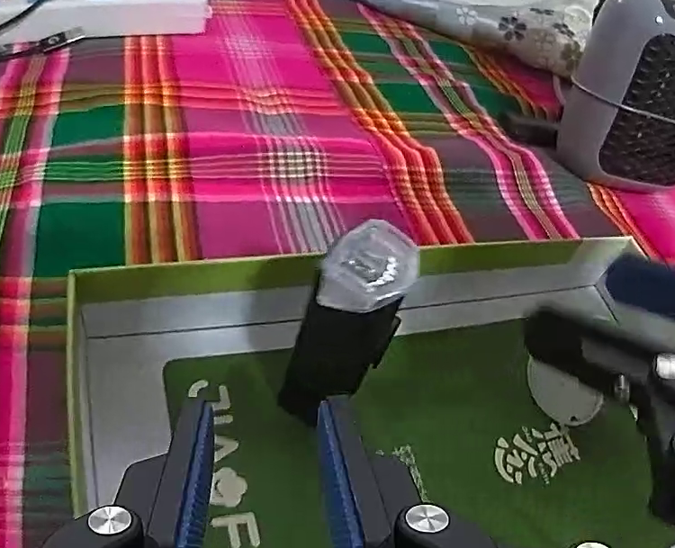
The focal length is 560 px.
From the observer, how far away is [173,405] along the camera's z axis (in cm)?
16.6

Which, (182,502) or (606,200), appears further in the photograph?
(606,200)

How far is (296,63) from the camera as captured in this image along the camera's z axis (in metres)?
0.338

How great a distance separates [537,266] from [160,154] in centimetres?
17.4

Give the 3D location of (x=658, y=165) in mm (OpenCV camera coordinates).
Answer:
(210, -68, 312)

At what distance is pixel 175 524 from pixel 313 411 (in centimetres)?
9.8

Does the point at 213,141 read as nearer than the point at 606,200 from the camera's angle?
Yes

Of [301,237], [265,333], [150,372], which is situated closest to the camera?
[150,372]

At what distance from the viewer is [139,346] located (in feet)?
0.577

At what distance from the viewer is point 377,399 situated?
7.36 inches

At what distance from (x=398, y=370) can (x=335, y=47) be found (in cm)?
25.8

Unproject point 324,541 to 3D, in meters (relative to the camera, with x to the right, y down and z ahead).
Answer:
(-0.002, 0.078, 0.150)

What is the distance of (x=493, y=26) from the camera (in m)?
0.413

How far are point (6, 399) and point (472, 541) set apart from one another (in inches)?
5.79

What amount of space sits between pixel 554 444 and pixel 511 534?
0.139 ft

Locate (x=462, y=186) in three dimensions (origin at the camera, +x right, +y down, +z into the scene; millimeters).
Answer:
(66, -45, 286)

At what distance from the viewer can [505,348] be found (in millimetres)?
217

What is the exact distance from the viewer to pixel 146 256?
203mm

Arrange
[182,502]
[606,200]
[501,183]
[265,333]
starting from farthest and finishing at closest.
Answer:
[606,200] → [501,183] → [265,333] → [182,502]

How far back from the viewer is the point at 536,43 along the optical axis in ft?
1.358

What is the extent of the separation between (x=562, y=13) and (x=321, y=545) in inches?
20.58

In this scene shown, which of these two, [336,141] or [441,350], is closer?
[441,350]

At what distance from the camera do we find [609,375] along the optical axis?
144 millimetres
